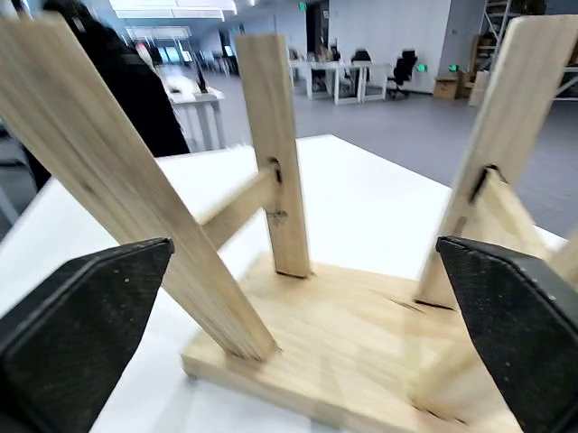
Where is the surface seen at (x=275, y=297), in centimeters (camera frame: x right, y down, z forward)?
(-2.1, 6.6, 27.4)

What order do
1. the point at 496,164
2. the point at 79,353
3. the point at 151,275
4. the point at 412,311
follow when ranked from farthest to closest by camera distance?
the point at 412,311
the point at 496,164
the point at 151,275
the point at 79,353

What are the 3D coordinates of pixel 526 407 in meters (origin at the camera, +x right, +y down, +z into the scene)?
(0.055, 0.042, 0.064)

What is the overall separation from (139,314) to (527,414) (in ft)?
0.341

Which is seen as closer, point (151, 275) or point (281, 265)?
point (151, 275)

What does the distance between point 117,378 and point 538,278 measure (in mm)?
106

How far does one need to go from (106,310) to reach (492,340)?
0.328 ft

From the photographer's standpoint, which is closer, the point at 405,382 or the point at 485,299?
the point at 485,299

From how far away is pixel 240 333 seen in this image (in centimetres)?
18.9

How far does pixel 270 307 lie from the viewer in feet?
0.862

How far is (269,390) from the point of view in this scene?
197 millimetres

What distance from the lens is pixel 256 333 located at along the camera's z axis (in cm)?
19.8

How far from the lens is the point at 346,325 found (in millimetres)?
243

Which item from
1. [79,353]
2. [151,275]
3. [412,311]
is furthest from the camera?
[412,311]

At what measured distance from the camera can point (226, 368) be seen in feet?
0.672

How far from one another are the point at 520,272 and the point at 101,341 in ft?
0.328

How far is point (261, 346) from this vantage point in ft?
0.674

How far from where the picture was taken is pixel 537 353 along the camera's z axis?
61 millimetres

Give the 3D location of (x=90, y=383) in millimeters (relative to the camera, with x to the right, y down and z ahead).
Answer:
(-47, 35, 63)

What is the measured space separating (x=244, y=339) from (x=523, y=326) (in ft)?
0.553

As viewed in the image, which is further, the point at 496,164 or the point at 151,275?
the point at 496,164

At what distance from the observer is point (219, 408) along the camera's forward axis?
0.196 m

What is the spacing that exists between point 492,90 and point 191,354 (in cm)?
27.5
